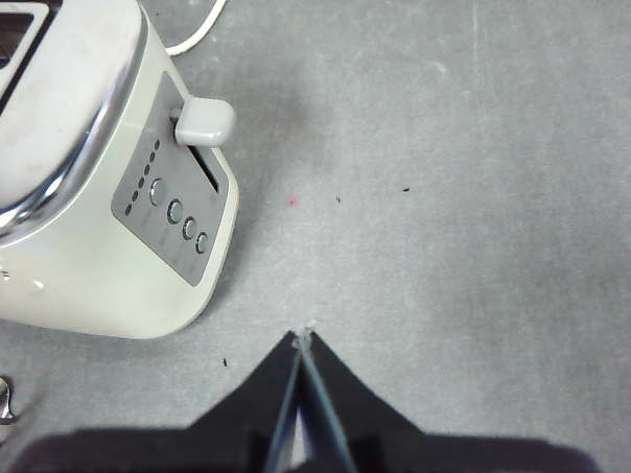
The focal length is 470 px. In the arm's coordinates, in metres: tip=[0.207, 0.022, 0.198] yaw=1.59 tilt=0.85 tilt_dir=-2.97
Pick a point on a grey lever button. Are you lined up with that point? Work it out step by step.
Grey lever button: at (205, 122)
Spot straight below the gripper: (354, 422)
Gap right in the image ≈ -0.063 m
Gap up in the image ≈ 0.131 m
Image right, in the arm's axes = (cos(yaw), sin(yaw)) = (cos(1.59), sin(1.59)) = (-0.019, 1.000)
Image up, in the arm's axes = (-sin(yaw), cos(yaw)) = (-1.000, -0.019)
Move = gap right · image right + gap up · image up = -0.063 · (-0.019, 1.000) + 0.131 · (-1.000, -0.019) = (-0.130, -0.065) m
New position = tip + move = (0.207, 0.022) + (-0.130, -0.065) = (0.077, -0.043) m
Distance to move = √((-0.130)² + (-0.065)²) = 0.145 m
Lined up (within 0.02 m)? 0.145 ≥ 0.02, so no
